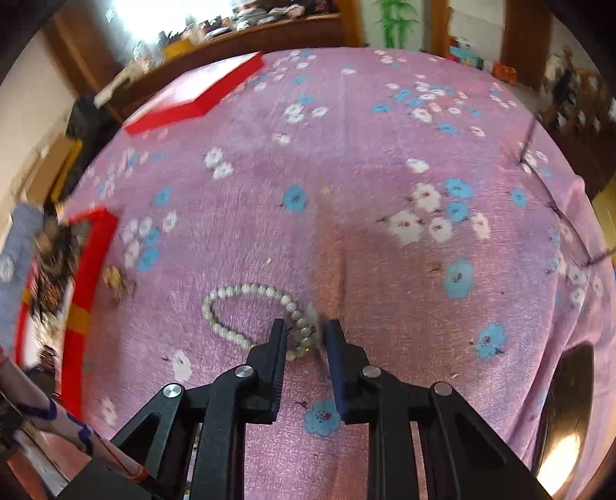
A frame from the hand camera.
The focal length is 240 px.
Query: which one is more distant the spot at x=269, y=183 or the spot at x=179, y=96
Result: The spot at x=179, y=96
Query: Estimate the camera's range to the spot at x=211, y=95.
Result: 0.285 m
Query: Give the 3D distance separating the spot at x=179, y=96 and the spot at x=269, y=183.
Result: 0.316 m
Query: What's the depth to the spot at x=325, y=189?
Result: 0.174 m
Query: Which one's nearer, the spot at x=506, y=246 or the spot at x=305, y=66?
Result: The spot at x=506, y=246
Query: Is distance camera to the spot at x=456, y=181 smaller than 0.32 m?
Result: Yep
